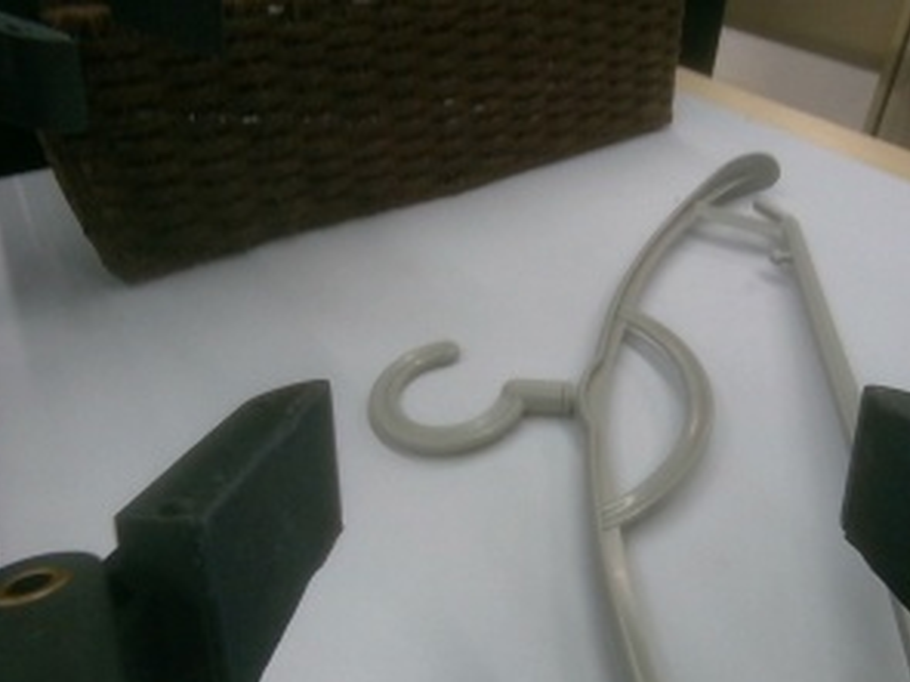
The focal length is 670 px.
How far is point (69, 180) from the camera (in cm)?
30.6
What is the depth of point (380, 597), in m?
0.21
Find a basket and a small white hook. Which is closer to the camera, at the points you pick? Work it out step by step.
Basket: at (374, 103), depth ≈ 35.4 cm
Small white hook: at (529, 396), depth ≈ 26.4 cm
Depths: 26.4 < 35.4
Closer: small white hook
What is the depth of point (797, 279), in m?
0.33
